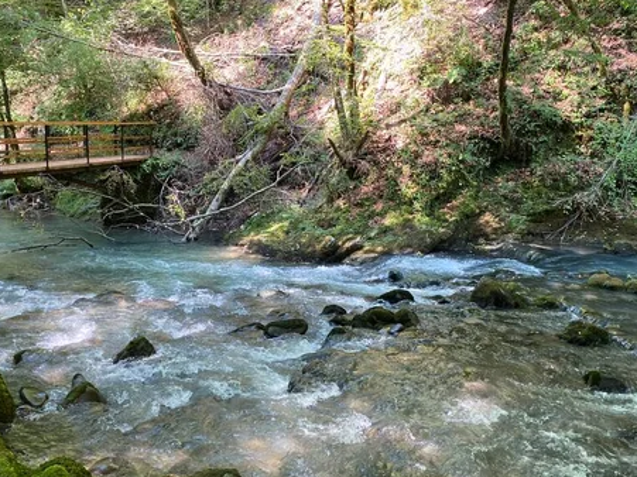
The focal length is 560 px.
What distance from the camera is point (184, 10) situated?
2222 centimetres

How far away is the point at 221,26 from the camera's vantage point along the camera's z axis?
22.3 m

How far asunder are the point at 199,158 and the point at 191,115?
5.58ft

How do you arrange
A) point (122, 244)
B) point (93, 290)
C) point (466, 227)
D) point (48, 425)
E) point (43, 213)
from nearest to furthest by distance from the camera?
point (48, 425) → point (93, 290) → point (466, 227) → point (122, 244) → point (43, 213)

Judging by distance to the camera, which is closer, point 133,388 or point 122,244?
point 133,388

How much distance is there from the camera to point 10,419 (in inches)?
211

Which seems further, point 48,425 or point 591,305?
point 591,305

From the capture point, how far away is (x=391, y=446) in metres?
5.12

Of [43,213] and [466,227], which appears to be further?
[43,213]

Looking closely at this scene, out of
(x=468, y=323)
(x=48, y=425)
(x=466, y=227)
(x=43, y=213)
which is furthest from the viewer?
(x=43, y=213)

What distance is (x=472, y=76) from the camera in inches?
582

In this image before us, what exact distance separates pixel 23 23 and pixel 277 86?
315 inches

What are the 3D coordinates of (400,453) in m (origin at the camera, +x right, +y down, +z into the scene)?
(0.73, 1.92, 5.02)

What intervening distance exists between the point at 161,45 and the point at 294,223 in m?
11.9

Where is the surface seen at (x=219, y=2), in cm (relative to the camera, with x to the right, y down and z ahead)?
(-414, -987, 2344)

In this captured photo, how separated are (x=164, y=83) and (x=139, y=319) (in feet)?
39.0

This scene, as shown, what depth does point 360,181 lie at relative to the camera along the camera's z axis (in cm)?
1437

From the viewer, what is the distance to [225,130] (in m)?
15.7

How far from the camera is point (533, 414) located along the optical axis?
5.71 metres

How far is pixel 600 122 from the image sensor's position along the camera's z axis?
1313 centimetres

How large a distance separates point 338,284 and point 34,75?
638 inches

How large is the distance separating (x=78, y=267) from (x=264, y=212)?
16.1 ft

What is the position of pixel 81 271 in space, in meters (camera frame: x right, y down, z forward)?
(-5.24, 0.73, 12.19)
